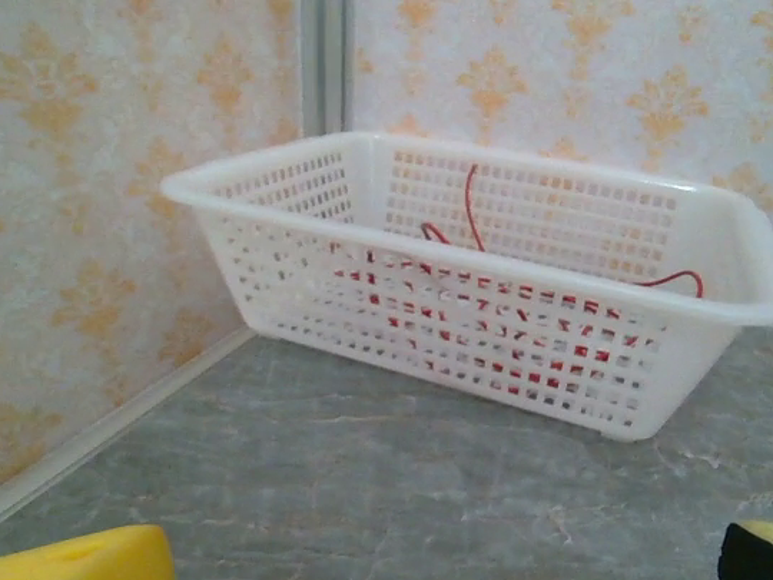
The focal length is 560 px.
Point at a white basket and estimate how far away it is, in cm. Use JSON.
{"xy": [538, 322], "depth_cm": 27.5}
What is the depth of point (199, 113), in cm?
39.1
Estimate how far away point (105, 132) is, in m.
0.326
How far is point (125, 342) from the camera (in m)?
0.377
